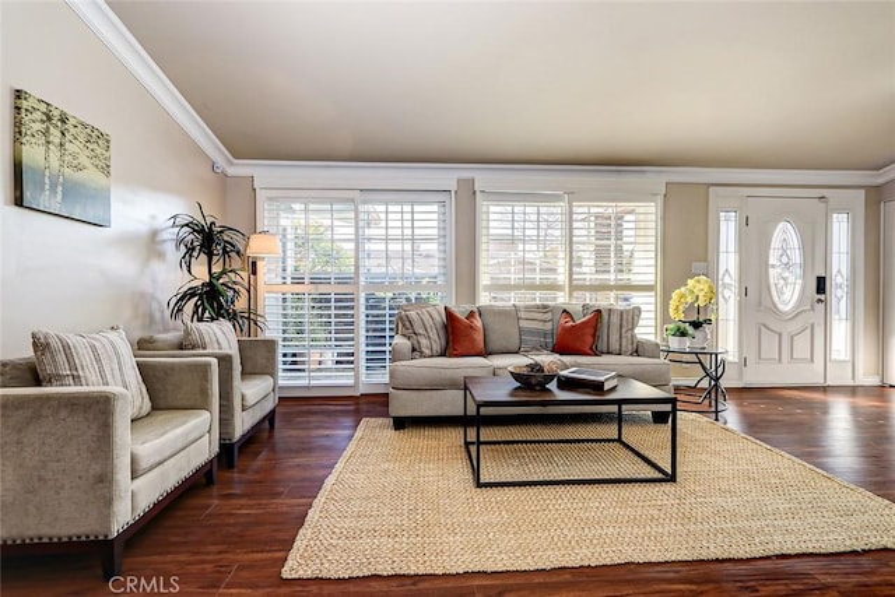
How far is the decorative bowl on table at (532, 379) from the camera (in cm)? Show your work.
Edges: (508, 368), (554, 381)
Actual size ≈ 27.6 cm
Apparent size = √((554 − 508)² + (381 − 368)²) = 48 px
Focal length ≈ 450 px
Distance = focal length × actual size / apparent size = 450 × 27.6 / 48 = 258.8 cm
